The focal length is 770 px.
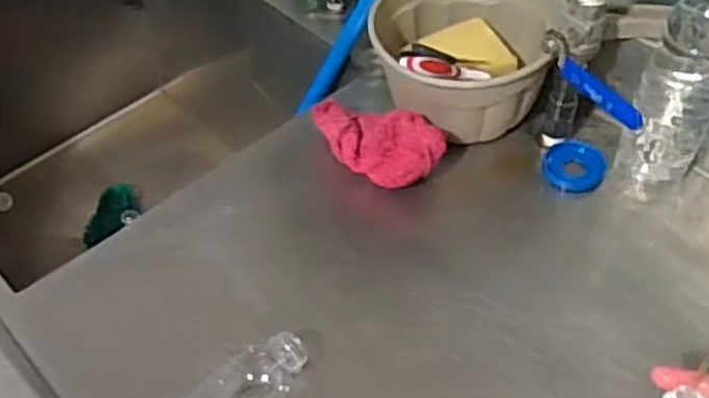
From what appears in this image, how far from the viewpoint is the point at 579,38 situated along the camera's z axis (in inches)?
25.60

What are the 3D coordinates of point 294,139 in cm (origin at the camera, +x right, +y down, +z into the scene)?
(-6.3, -6.0, 78.4)

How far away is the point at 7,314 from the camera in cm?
63.7

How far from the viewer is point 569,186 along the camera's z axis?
72.4 cm

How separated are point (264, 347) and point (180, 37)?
0.819 m

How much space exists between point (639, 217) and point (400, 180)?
22.1cm

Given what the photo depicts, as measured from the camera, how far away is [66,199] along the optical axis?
1204 mm

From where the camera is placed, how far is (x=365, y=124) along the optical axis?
2.339 feet

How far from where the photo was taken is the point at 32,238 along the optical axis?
1174 millimetres

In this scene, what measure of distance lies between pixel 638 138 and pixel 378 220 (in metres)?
0.243

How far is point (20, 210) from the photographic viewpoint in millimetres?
1183

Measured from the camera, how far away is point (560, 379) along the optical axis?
2.003 ft

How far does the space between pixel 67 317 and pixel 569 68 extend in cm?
46.2

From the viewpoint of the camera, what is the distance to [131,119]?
4.210 feet

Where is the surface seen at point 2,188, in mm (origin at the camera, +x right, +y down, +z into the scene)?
(-547, -15, 1174)

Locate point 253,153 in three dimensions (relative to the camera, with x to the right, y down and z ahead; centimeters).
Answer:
(-10.4, -4.5, 77.8)

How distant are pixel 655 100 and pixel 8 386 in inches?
22.82
